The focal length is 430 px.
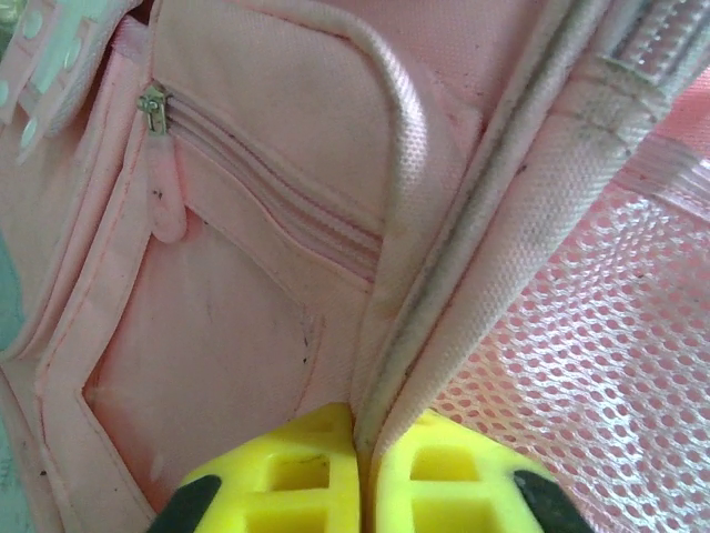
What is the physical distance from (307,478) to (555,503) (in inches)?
1.45

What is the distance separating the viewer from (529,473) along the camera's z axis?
6.2 cm

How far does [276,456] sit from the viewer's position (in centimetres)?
7.1

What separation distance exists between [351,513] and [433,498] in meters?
0.011

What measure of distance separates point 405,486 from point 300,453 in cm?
2.0

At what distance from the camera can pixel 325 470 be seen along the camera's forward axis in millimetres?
66

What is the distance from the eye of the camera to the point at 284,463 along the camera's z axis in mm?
71

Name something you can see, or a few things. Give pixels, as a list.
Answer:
- mesh pocket (599, 368)
- backpack (256, 334)

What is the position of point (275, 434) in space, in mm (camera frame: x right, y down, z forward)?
(-15, 30, 77)

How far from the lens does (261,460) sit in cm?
7.0

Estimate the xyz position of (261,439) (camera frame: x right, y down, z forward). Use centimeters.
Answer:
(-1.7, 3.0, 7.5)

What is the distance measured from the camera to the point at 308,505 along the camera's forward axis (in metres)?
0.057

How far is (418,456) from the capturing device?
70 mm

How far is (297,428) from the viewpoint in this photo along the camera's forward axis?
3.11 inches
